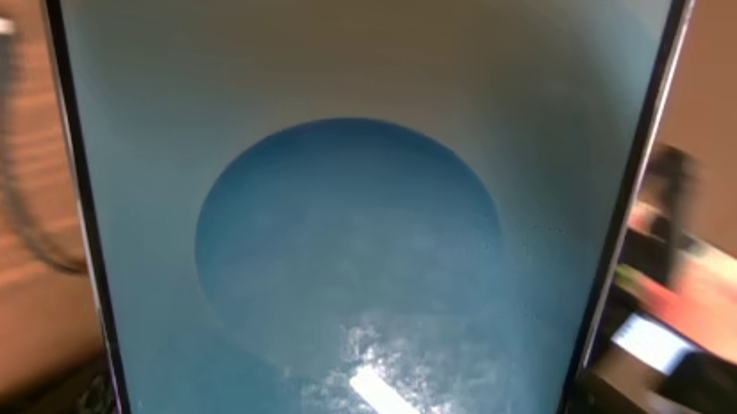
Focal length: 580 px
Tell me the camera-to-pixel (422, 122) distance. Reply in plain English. Approximately 7.1 centimetres.
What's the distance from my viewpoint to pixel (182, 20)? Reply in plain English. Estimated at 6.5 centimetres.
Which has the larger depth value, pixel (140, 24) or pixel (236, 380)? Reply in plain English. Pixel (236, 380) is more distant.
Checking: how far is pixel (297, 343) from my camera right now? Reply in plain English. The depth is 8.5 centimetres.
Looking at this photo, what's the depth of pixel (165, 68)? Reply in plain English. Approximately 6.7 centimetres.
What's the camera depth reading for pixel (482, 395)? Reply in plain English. 8.9 centimetres, roughly.
